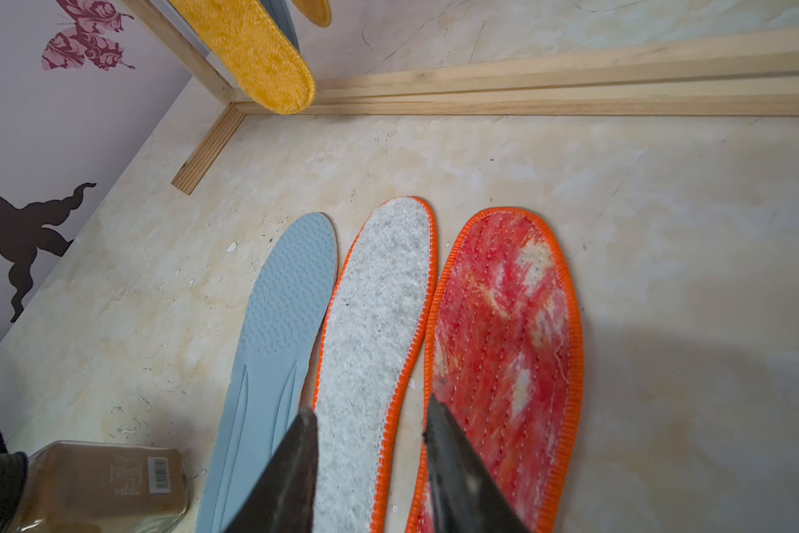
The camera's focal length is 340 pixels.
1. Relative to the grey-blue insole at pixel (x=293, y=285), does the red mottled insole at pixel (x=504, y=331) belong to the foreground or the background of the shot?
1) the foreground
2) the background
1)
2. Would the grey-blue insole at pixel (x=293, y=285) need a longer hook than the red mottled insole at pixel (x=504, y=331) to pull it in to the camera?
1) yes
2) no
1)
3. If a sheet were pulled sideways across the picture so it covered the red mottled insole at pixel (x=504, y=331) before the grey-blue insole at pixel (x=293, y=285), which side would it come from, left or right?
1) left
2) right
2)
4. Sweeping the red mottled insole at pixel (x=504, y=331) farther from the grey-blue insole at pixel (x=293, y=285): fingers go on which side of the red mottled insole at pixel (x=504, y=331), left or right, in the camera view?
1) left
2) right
1)
